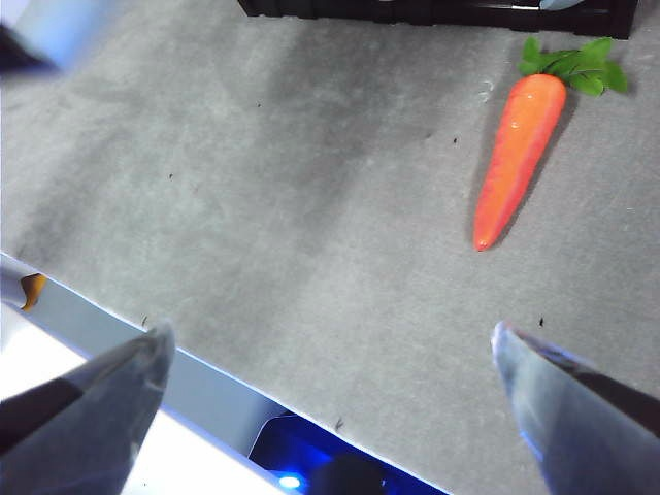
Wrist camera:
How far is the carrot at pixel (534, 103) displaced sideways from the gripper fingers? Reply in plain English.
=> Maybe 144 mm right.
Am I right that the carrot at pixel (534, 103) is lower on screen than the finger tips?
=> No.
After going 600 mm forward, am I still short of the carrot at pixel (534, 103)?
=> no
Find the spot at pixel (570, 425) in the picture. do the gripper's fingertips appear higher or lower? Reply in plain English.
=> The gripper's fingertips are higher in the picture.
